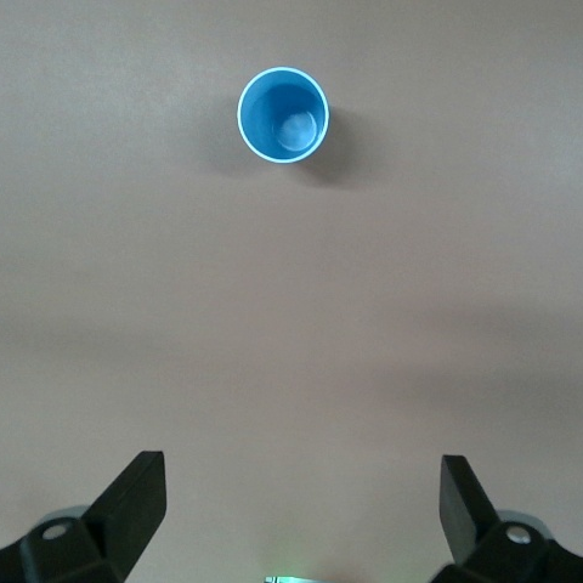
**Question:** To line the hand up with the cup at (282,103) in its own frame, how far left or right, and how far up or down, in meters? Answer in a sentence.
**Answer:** To line the gripper up with the cup at (282,103) in its own frame, it should move 0.04 meters to the left and 0.22 meters up.

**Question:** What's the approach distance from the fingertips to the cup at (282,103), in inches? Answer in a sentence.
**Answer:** Projected onto the approach axis, the distance from the fingertips to the cup at (282,103) comes to 13 inches.

